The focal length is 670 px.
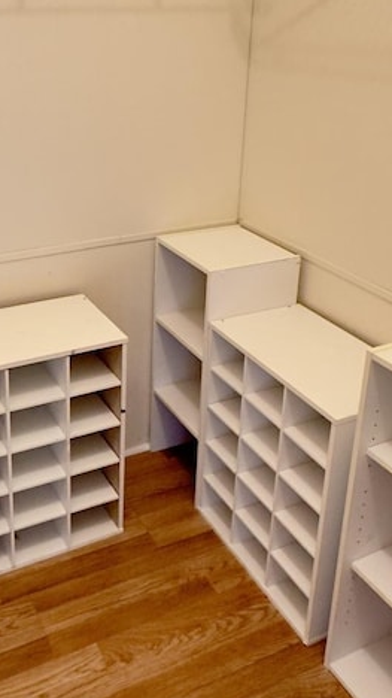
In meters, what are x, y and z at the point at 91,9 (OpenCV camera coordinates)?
(-0.32, -1.07, 1.93)

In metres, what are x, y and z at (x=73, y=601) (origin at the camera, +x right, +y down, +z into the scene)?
(-0.39, 0.73, 2.17)

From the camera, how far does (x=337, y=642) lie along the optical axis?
80.7 inches

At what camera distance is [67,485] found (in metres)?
2.23

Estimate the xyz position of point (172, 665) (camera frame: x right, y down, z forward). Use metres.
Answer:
(-0.09, 0.83, 2.03)

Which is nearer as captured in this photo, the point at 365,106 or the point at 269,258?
the point at 365,106

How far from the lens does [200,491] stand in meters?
2.54

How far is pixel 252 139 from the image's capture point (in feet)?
7.99

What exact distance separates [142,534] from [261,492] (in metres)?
0.48

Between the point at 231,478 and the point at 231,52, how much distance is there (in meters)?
1.49

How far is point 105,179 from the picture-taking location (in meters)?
2.22

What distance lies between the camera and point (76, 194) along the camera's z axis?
7.17 ft

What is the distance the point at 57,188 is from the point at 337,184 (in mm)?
900

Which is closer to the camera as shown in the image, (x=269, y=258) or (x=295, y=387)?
(x=295, y=387)

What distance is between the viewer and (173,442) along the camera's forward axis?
2897mm

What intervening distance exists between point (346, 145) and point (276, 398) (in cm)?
80

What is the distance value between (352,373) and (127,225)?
91 centimetres

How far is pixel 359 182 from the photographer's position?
2042 millimetres

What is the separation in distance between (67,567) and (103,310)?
85cm

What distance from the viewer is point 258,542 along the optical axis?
92.7 inches

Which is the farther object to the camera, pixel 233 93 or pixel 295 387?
pixel 233 93
